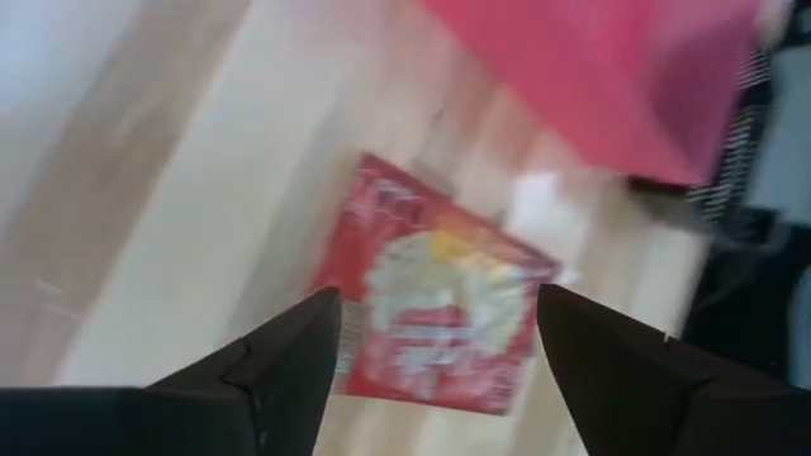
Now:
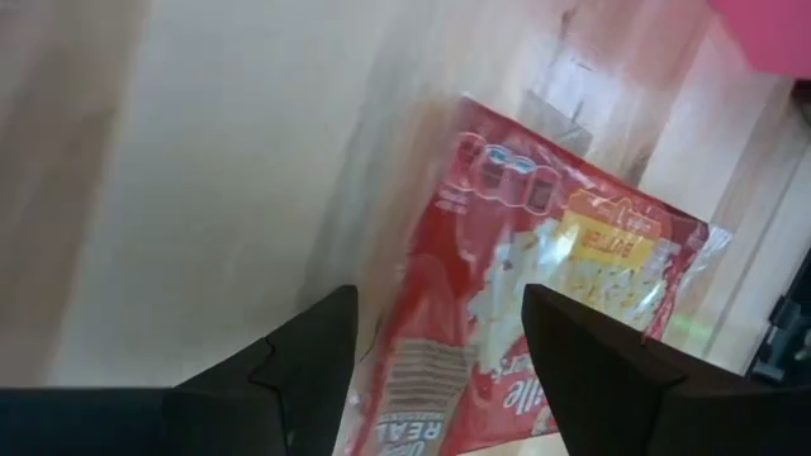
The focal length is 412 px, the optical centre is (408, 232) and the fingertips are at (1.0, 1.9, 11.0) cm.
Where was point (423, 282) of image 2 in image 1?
[335, 258]
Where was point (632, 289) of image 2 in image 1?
[495, 294]
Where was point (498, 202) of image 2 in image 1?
[387, 214]
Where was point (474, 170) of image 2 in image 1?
[370, 189]
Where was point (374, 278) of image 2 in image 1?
[304, 254]
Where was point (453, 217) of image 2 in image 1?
[355, 219]
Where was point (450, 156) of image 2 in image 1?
[356, 181]
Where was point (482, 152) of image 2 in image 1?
[376, 182]
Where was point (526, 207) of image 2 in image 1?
[407, 220]
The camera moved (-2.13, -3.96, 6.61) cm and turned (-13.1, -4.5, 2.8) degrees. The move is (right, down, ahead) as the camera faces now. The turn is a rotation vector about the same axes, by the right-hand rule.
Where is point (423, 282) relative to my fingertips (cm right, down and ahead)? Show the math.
Match in image 1: (335, 258)
Lens distortion: small
Corrected for the turn = (335, 258) rotated by (13.1, 4.5, -2.8) degrees = (367, 166)
Parallax in y = 166 − 282 = -116 px
Pixels from centre = 166 − 232 = -66 px
Depth = (focal length × move down − pixels from centre × move ahead) / parallax = (412 × (-3.96) − (-66) × 6.61) / (-116) = (-1631.52 − (-436.26)) / (-116) = -1195.26 / (-116) = 10.3 cm
Right of the camera = (x − centre x) × depth / focal length = (423 − 408) × 10.3 / 412 = 0.4 cm
Down from the camera = (y − centre y) × depth / focal length = (282 − 232) × 10.3 / 412 = 1.2 cm
Offset = (right, down, depth) − fingertips = (0.4, 1.2, 10.3) − (1.0, 1.9, 11.0) = (-0.6, -0.7, -0.7) cm
Between the fingers? yes
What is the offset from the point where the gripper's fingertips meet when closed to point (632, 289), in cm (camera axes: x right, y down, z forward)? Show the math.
Match in image 1: (495, 294)
Lens distortion: small
Corrected for the turn = (495, 294) rotated by (13.1, 4.5, -2.8) degrees = (529, 194)
Parallax in x = 529 − 632 = -103 px
Pixels from centre = 529 − 408 = 121 px
Depth = (focal length × move right − pixels from centre × move ahead) / parallax = (412 × (-2.13) − 121 × 6.61) / (-103) = (-877.56 − 799.81) / (-103) = -1677.37 / (-103) = 16.3 cm
Right of the camera = (x − centre x) × depth / focal length = (632 − 408) × 16.3 / 412 = 8.9 cm
Down from the camera = (y − centre y) × depth / focal length = (289 − 232) × 16.3 / 412 = 2.3 cm
Offset = (right, down, depth) − fingertips = (8.9, 2.3, 16.3) − (1.0, 1.9, 11.0) = (7.9, 0.4, 5.3) cm
Between the fingers? no
